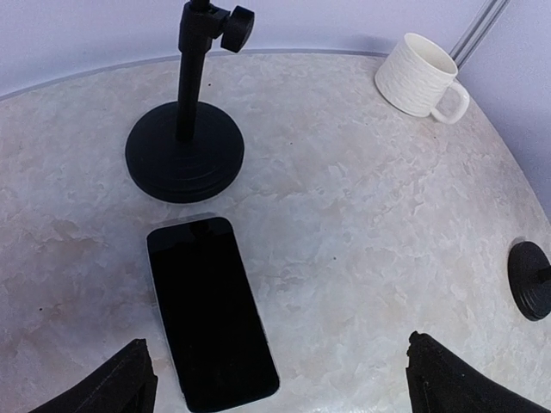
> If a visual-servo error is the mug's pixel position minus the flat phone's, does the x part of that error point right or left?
right
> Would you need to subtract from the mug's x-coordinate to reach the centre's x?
yes
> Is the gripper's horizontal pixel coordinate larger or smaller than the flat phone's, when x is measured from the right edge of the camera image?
smaller
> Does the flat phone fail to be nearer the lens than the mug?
no
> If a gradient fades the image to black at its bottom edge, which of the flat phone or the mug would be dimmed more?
the flat phone
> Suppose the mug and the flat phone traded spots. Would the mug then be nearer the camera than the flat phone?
yes
